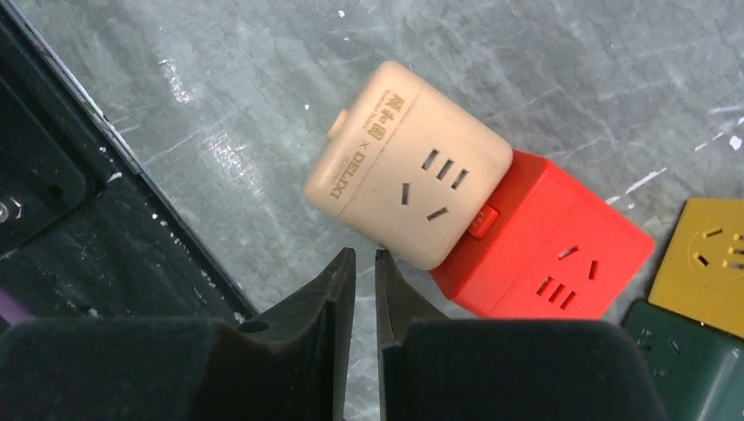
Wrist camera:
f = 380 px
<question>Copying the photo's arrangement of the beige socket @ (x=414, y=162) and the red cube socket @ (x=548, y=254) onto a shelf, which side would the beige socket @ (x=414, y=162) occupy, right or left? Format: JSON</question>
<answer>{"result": "left"}</answer>
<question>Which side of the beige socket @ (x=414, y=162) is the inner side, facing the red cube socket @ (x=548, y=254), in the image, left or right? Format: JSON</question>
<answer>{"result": "right"}</answer>
